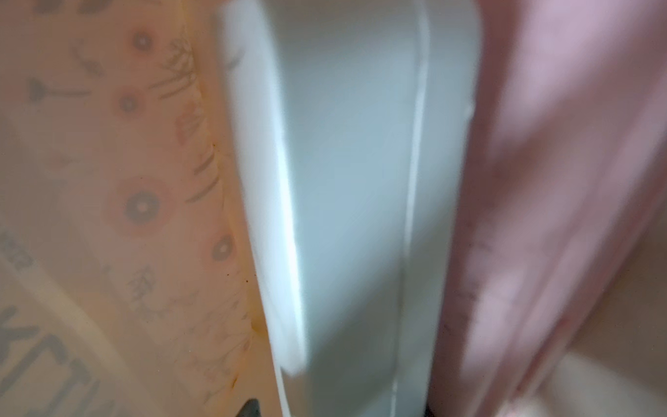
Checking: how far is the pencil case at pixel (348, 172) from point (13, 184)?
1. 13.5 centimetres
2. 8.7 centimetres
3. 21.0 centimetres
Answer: 1. 13.5 centimetres
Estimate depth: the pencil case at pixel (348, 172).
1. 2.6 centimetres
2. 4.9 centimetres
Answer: 2. 4.9 centimetres
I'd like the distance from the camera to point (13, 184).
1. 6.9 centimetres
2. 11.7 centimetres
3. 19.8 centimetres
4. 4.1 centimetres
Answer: 2. 11.7 centimetres
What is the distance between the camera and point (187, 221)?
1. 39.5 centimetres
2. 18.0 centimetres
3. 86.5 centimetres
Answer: 2. 18.0 centimetres
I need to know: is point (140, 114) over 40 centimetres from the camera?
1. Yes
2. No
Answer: 2. No
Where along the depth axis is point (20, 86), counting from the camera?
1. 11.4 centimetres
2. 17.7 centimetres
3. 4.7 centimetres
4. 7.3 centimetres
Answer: 1. 11.4 centimetres
